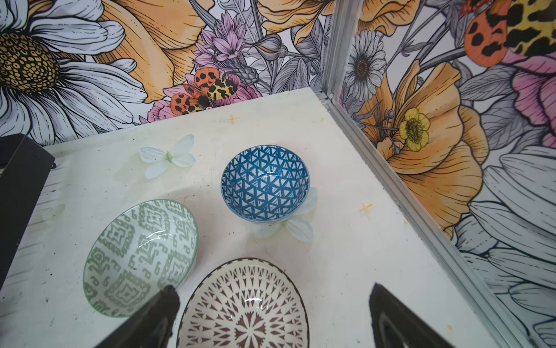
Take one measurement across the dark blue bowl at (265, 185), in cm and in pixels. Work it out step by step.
Physical span ≈ 10.7 cm
Edges: (265, 145), (265, 222)
Apparent span = 222 − 145 = 77 px
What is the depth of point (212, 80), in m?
0.43
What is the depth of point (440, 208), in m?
0.32
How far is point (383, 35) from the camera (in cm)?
33.9
